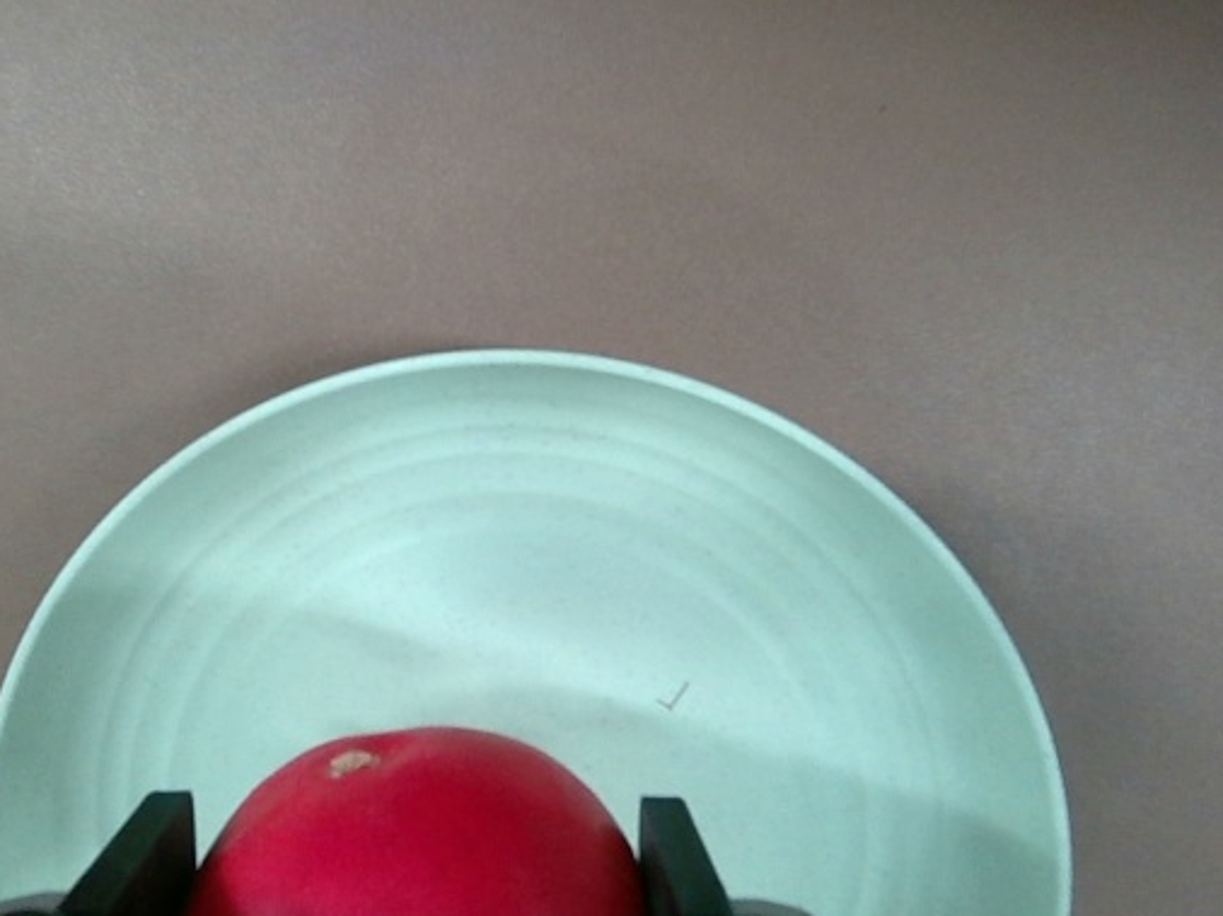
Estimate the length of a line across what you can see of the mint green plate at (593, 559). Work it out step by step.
Real size ≈ 19.7 cm
Edge pixels: (43, 606), (1034, 699)
Size in pixels = sqrt((1034 - 43)^2 + (699 - 606)^2) = 995 px
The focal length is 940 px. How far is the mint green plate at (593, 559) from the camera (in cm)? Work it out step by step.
Depth = focal length * real size / size in pixels = 940 * 19.7 / 995 = 18.6 cm
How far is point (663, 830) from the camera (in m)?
0.137
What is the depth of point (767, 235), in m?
0.198
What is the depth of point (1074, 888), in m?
0.212
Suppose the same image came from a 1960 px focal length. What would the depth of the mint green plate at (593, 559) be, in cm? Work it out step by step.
Depth = focal length * real size / size in pixels = 1960 * 19.7 / 995 = 38.8 cm
